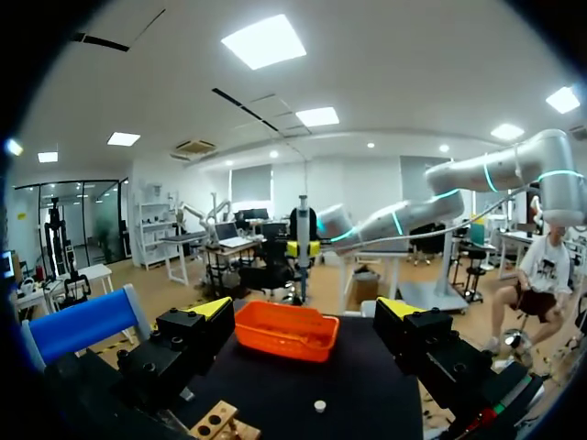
How far is the pipette located at x=303, y=225 from where the picture was taken?
A. 0.09 m
B. 0.15 m
C. 0.38 m
D. 0.23 m
C. 0.38 m
Could you tell me how far apart the pipette located at x=303, y=225 and the surface at x=222, y=292 really are?
A. 12.12 m
B. 6.95 m
C. 2.29 m
D. 3.99 m
C. 2.29 m
Order the surface at x=198, y=205 and the surface at x=175, y=107 by distance to the camera: which is closest?
A. the surface at x=175, y=107
B. the surface at x=198, y=205
A. the surface at x=175, y=107
Estimate the true distance between the surface at x=235, y=81 and the surface at x=453, y=119.
A. 6.99 m
B. 3.27 m
B. 3.27 m
Between the surface at x=250, y=170 and the surface at x=235, y=81, which is further from where the shot was taken?
A. the surface at x=250, y=170
B. the surface at x=235, y=81
A. the surface at x=250, y=170
